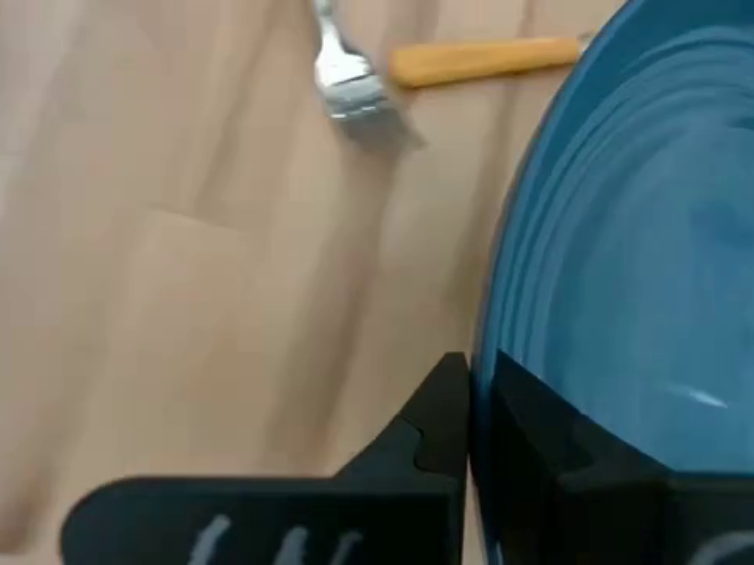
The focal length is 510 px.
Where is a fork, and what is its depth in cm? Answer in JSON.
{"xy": [362, 109], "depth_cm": 21.9}
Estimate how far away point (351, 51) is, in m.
0.221
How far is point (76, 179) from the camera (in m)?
0.186
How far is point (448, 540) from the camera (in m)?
0.037
